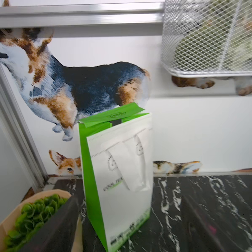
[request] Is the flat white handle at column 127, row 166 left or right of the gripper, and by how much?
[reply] 0.4 centimetres left
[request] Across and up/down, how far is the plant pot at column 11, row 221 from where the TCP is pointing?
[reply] 21.2 centimetres left, then 17.2 centimetres down
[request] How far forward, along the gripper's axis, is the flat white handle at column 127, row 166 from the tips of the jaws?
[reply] around 10.3 centimetres
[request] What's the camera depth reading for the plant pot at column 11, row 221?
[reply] around 25.0 centimetres
